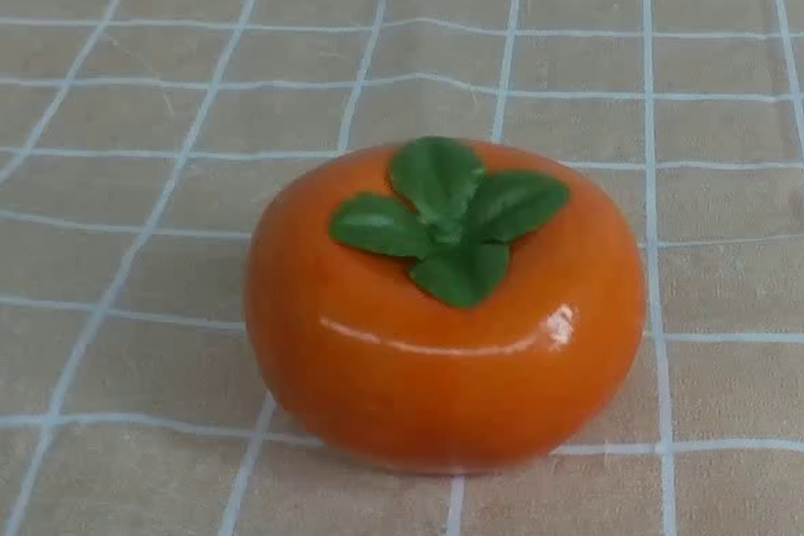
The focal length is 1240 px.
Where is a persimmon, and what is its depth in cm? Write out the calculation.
Position in the image: (445, 332)
Edge pixels: (244, 305), (645, 305)
Size in the image = 645 - 244 = 401 px
Physical size ≈ 8.7 cm
Distance = focal length · physical size / size in the image = 1240 · 8.7 / 401 = 26.9 cm
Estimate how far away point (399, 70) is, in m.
0.425
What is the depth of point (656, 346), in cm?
32.2
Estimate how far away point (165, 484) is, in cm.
28.6
